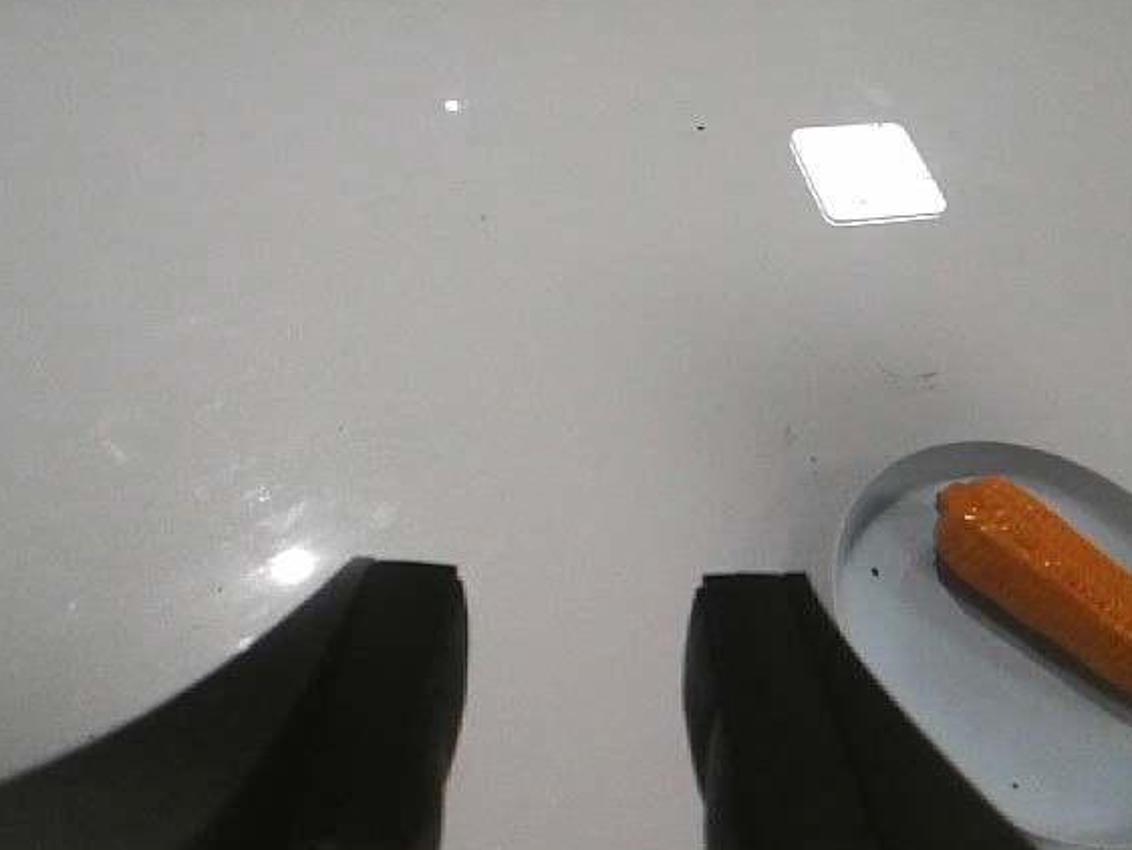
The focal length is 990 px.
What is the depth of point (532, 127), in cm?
62.4
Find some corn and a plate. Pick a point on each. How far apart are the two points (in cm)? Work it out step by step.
Corn: pixel (1008, 544), depth ≈ 42.8 cm
Plate: pixel (1088, 770), depth ≈ 41.2 cm
Gap across the image ≈ 9.5 cm
Depth gap = 42.8 - 41.2 = 1.6 cm
Straight-line distance = √(gap across the image² + depth gap²) = √(9.5² + 1.6²) = 9.6 cm
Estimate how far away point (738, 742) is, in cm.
8.5
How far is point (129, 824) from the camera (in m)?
0.07
